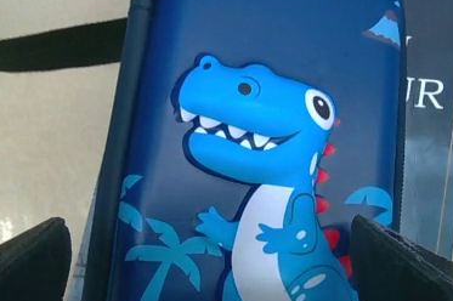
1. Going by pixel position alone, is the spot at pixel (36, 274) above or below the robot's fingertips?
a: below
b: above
a
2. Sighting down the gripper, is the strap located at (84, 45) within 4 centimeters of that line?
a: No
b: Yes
a
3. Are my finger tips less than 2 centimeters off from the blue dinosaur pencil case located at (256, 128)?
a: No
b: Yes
a
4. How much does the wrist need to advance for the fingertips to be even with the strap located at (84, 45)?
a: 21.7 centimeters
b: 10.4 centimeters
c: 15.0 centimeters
c
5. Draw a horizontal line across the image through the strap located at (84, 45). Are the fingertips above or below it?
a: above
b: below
b
